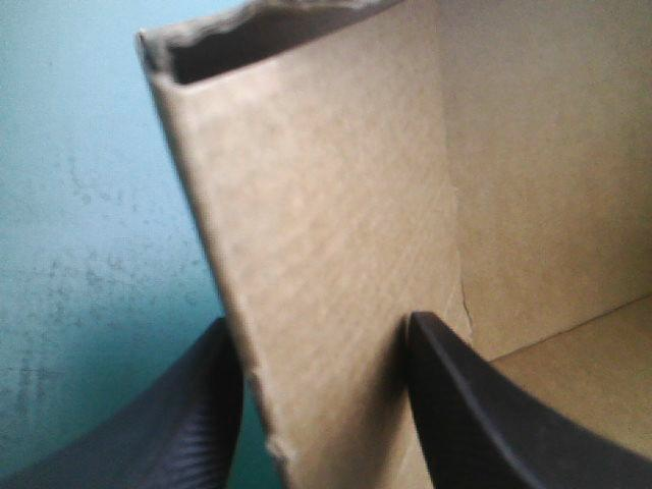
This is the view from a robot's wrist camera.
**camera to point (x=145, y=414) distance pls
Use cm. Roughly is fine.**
8 cm

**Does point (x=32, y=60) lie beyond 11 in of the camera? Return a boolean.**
true

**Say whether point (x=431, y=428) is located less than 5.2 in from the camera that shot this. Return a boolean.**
true

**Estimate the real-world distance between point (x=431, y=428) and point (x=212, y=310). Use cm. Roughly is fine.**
25 cm

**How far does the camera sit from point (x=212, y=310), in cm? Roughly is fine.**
33 cm

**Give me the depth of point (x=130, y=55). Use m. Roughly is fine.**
0.38 m

